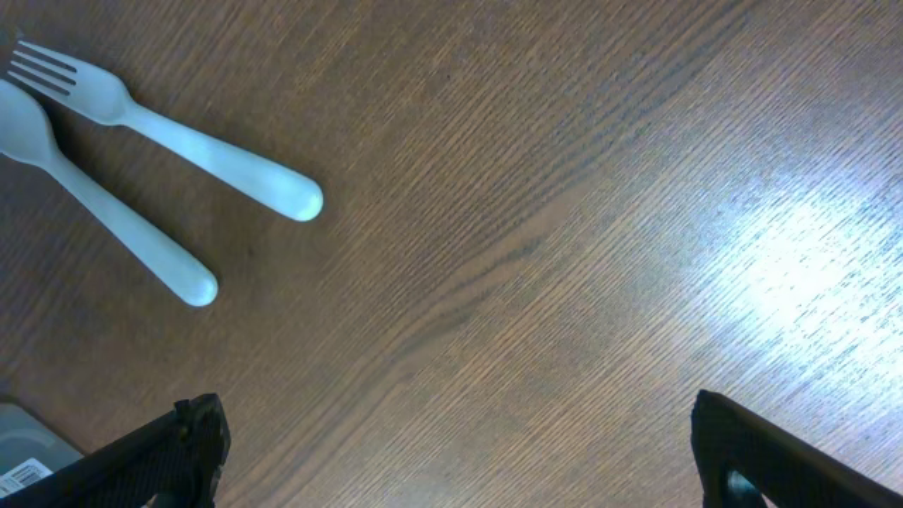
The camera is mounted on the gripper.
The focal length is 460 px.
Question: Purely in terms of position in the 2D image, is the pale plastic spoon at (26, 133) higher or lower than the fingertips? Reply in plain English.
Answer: The pale plastic spoon at (26, 133) is higher in the 2D image.

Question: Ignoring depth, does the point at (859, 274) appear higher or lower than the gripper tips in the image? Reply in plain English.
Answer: The point at (859, 274) is higher in the image.

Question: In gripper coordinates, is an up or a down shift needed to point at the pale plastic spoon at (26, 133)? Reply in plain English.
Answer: For pointing at the pale plastic spoon at (26, 133), the required vertical shift in gripper coordinates is up.

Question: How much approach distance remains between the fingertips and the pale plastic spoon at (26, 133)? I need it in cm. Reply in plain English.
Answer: Only counting the approach direction, the pale plastic spoon at (26, 133) is forward of the fingertip plane by 15.8 centimeters.

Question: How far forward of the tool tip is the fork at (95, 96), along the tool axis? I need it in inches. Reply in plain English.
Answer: Moving straight along its axis, the tool tip reaches the level of the fork at (95, 96) after 6.4 inches.

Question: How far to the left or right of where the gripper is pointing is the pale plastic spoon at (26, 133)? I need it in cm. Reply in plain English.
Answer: The horizontal offset in the image from the tool tip to the pale plastic spoon at (26, 133) is 21.2 centimeters to the left.

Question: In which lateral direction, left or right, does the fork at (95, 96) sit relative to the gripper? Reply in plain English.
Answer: Relative to the end effector, the fork at (95, 96) falls on the left.

